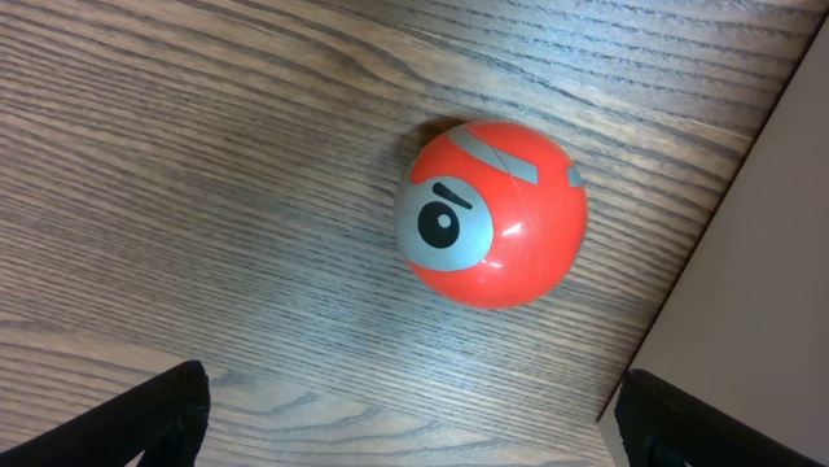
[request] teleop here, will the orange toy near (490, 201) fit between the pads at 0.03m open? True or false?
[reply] false
